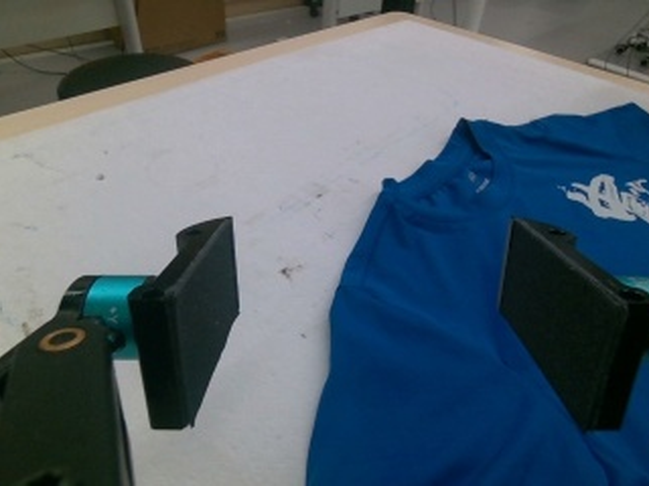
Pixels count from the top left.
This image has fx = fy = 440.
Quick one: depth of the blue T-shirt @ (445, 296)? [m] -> ~0.240 m
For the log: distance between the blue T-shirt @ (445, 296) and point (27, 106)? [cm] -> ~196.4 cm
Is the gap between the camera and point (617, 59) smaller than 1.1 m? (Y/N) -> N
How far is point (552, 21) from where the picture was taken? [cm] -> ~327.6 cm
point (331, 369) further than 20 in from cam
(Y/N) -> N
